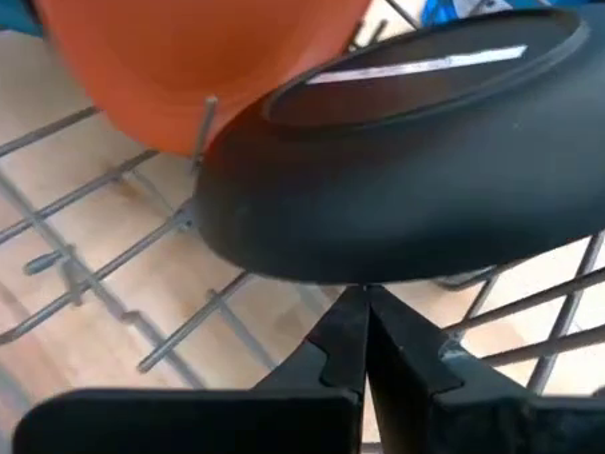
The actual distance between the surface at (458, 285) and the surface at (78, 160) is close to 9.2 in.
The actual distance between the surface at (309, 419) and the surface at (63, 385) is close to 7.8 in.
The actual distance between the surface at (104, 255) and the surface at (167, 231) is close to 1.3 in.
